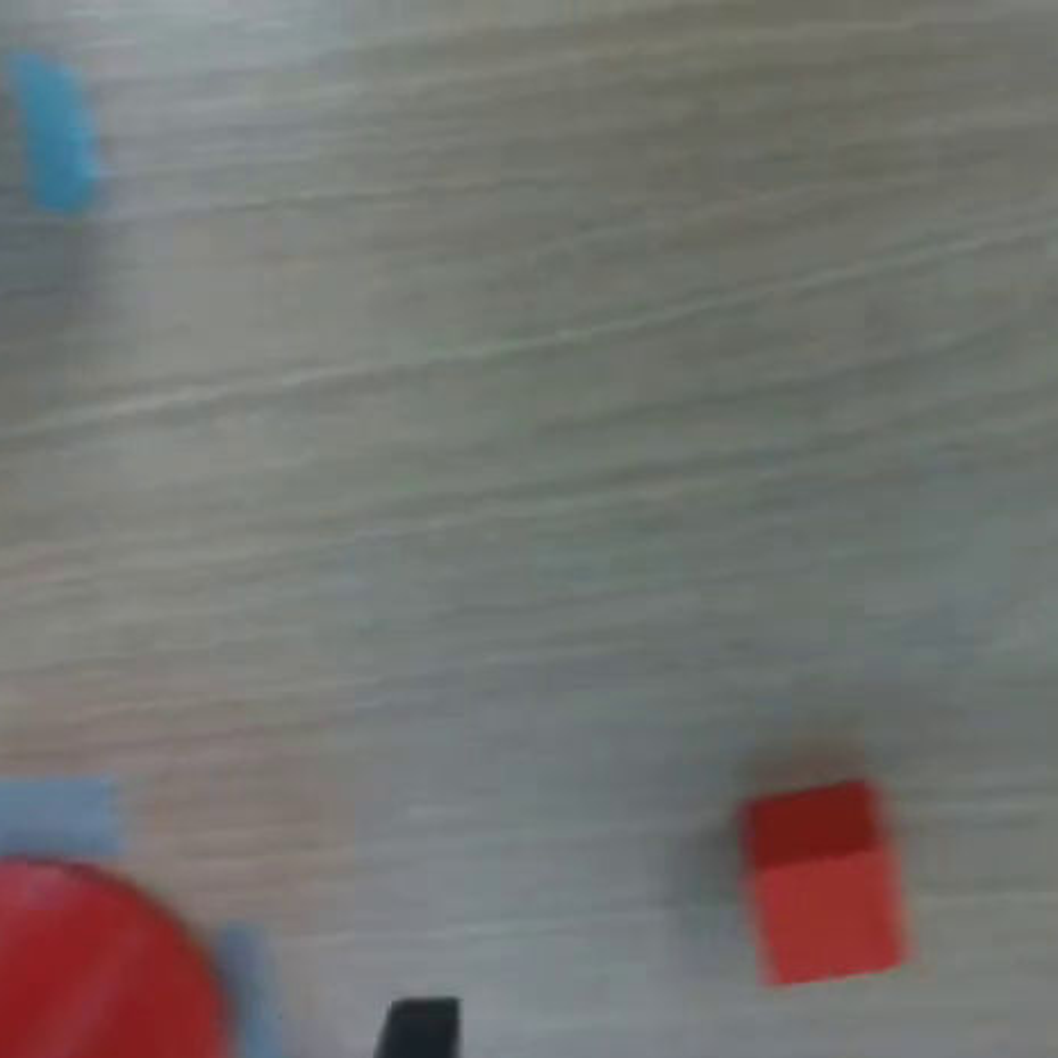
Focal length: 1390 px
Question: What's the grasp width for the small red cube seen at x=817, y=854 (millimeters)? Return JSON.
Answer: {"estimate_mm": 25}

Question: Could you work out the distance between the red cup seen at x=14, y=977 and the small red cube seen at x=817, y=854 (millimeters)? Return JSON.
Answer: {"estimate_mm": 142}

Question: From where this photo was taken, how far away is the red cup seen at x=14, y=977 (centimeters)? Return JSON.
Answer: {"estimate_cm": 24.4}

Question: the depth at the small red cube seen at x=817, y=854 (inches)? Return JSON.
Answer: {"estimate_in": 9.7}

